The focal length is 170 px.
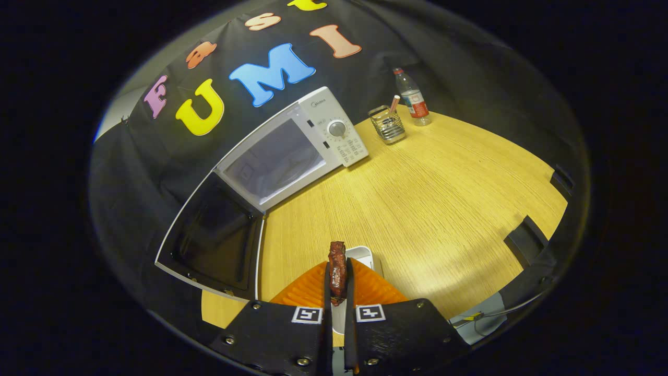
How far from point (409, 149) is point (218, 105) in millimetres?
888

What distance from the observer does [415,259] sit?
20.5 centimetres

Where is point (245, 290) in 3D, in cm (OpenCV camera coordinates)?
(-19.9, 23.2, 26.8)

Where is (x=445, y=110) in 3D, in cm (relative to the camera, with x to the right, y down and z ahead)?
(50.2, -45.2, 59.5)

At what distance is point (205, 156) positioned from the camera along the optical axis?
0.710m

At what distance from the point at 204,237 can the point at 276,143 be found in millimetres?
317

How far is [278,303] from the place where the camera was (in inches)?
2.85

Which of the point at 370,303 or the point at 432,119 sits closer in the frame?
the point at 370,303

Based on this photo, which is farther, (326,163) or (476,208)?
(326,163)

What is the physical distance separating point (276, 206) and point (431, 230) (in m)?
0.462

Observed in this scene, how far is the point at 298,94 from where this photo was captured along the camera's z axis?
0.651 m

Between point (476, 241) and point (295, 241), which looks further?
point (295, 241)

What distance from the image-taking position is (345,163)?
17.28 inches

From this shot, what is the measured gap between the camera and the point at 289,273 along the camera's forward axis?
12.03 inches

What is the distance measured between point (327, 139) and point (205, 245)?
385mm

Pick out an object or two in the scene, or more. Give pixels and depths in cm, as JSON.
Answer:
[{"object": "orange ridged tray", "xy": [376, 290], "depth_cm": 8.8}]

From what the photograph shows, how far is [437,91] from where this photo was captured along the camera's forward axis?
537 millimetres

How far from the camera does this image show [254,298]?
10.62 inches
